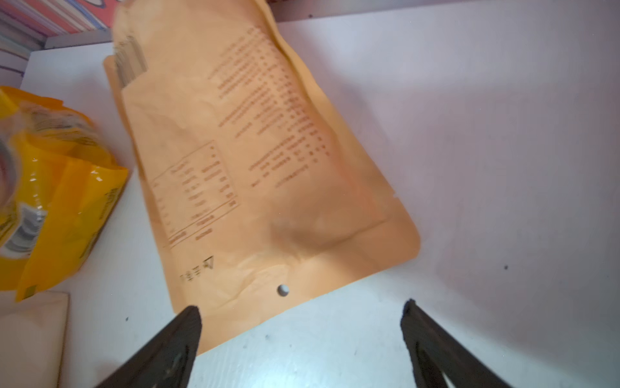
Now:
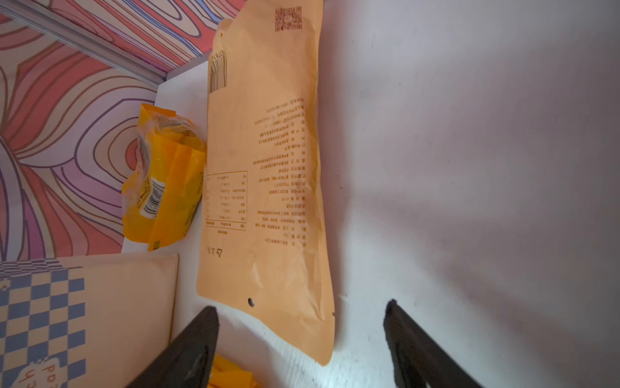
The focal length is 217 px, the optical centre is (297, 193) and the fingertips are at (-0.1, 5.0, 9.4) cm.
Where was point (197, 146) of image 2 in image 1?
[99, 160]
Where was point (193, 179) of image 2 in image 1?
[94, 203]
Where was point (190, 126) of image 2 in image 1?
[88, 130]
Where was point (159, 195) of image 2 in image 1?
[35, 226]
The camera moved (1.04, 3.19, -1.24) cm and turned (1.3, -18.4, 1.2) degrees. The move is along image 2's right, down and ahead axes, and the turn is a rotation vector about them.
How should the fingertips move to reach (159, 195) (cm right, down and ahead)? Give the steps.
In image 1: (35, 226)
Lens distortion: small
With the camera's turn undone = (35, 226) rotated by (-1.3, 18.4, -1.2) degrees = (162, 226)
Shift in y = 226 - 195 = 31 px
Pixels from centre = 226 - 193 = 33 px
Depth = (focal length * move down - pixels from centre * move ahead) / shift = (217 * 3.19 - 33 * (-1.24)) / 31 = (692.23 - (-40.92)) / 31 = 733.15 / 31 = 23.6 cm
Right of the camera = (x - centre x) * depth / focal length = (159 - 297) * 23.6 / 217 = -15.0 cm
Down from the camera = (y - centre y) * depth / focal length = (195 - 193) * 23.6 / 217 = 0.2 cm
Offset = (right, down, depth) - fingertips = (-15.0, 0.2, 23.6) - (-0.1, 5.0, 9.4) = (-14.9, -4.8, 14.2) cm
Between the fingers? no
